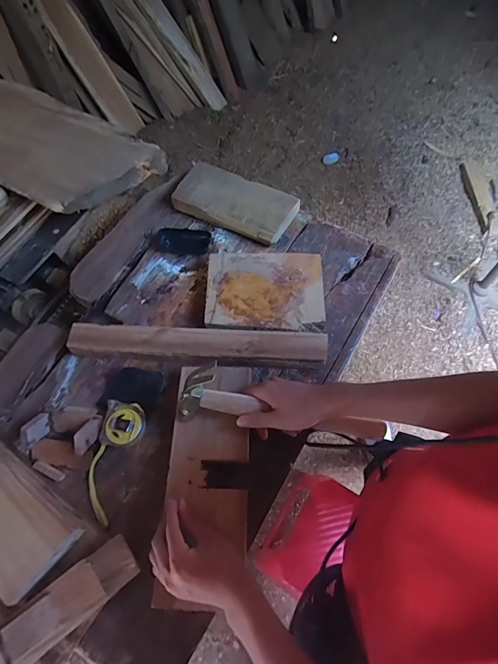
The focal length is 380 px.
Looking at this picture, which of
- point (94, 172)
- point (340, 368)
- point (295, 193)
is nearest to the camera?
point (340, 368)

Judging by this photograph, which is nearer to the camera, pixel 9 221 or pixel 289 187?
pixel 9 221

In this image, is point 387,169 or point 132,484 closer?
point 132,484

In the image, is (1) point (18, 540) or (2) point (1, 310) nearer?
(1) point (18, 540)

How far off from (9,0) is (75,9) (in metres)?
0.396

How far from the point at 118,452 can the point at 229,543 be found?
9.10 inches

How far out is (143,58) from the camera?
2.289 meters

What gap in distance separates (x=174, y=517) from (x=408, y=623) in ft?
0.919

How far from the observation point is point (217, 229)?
80.6 cm

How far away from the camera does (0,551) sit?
0.478m

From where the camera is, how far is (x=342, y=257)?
76.5 centimetres

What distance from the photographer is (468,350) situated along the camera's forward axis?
1.586 metres

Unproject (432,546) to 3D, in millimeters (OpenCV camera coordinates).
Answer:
(169, 198, 353)

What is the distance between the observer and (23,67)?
179.7cm

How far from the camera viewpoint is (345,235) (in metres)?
0.791

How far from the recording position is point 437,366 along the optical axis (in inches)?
61.91

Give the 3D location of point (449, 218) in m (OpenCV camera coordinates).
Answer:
(1.029, -0.582, 1.960)

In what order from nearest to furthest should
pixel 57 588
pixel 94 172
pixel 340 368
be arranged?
1. pixel 57 588
2. pixel 340 368
3. pixel 94 172

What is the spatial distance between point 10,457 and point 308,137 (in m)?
2.334

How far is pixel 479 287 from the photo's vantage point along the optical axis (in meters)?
1.675

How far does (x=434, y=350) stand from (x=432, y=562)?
4.572 ft

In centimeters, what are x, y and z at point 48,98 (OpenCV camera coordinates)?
(-55.0, -63.9, 104.8)

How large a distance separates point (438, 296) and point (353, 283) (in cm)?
115.1
